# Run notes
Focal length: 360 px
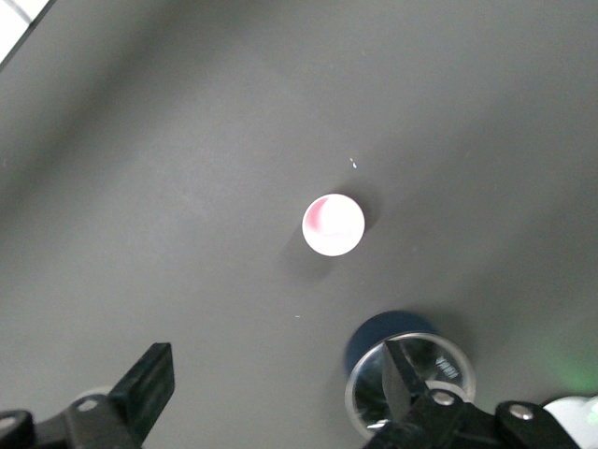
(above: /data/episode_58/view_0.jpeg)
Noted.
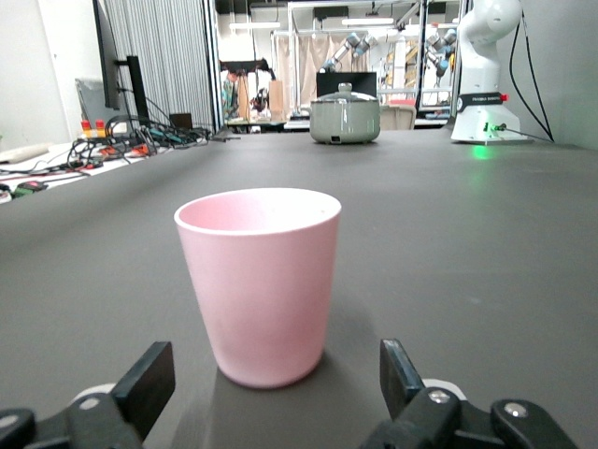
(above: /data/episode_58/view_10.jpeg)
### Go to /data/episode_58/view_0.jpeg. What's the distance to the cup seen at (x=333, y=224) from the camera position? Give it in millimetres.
506

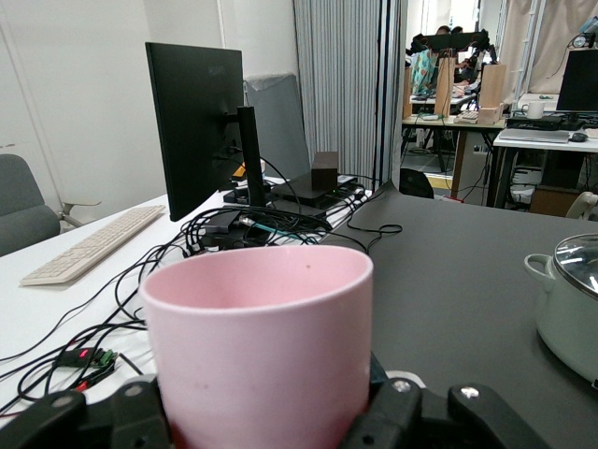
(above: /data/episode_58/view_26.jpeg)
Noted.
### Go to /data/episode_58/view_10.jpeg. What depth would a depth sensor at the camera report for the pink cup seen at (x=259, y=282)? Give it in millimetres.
144

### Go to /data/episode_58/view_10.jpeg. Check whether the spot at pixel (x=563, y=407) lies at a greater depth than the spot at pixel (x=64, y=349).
No.

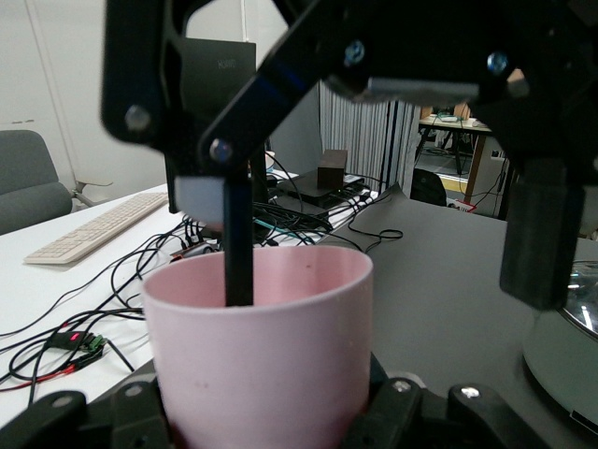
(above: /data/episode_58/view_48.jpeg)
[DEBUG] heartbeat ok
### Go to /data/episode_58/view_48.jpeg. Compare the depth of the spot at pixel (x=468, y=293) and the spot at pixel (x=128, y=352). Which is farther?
spot at pixel (x=468, y=293)

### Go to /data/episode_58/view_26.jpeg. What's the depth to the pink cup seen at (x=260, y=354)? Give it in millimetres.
92

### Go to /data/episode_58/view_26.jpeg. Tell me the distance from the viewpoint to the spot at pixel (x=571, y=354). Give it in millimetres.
493

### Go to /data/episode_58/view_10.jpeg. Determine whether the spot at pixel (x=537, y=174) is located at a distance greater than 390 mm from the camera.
Yes.

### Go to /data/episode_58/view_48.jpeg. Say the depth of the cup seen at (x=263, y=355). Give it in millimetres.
83

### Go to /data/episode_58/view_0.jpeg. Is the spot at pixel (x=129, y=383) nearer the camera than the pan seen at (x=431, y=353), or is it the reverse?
spot at pixel (x=129, y=383)

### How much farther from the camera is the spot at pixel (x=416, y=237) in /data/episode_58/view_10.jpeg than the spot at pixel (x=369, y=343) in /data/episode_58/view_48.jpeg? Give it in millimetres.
242

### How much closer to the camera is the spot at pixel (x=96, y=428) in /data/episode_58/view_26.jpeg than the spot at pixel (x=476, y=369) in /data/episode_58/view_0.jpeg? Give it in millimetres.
473

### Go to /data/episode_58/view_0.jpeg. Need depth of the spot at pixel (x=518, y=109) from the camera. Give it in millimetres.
510

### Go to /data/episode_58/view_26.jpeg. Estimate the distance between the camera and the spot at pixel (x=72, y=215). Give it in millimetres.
1717

